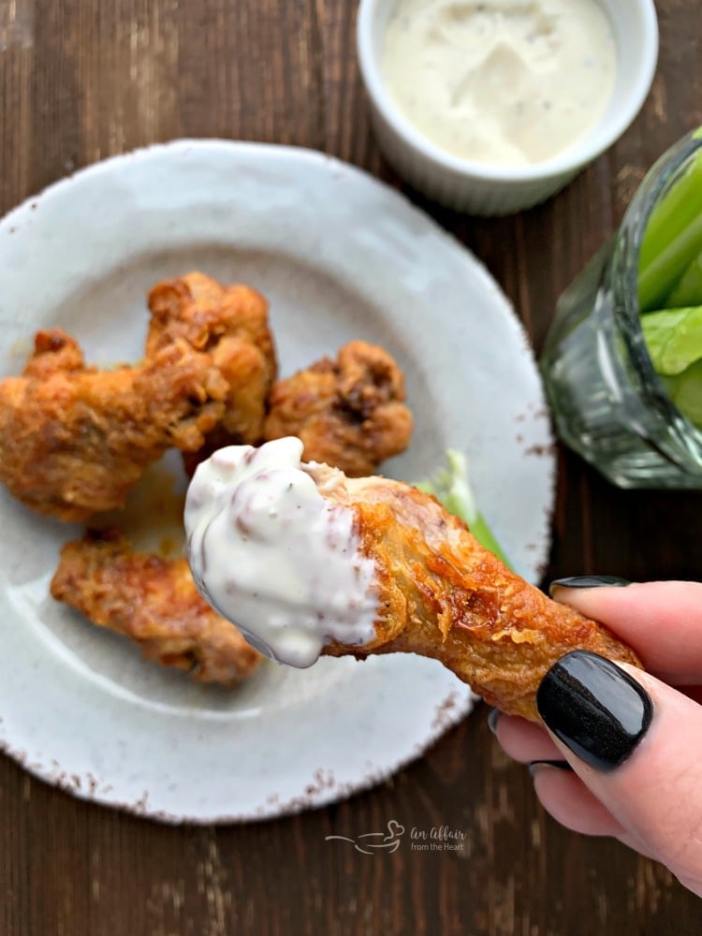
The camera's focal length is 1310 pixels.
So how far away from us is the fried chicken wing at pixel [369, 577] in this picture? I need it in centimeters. ~22.4 cm
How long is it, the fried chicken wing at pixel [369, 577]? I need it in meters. ~0.083 m
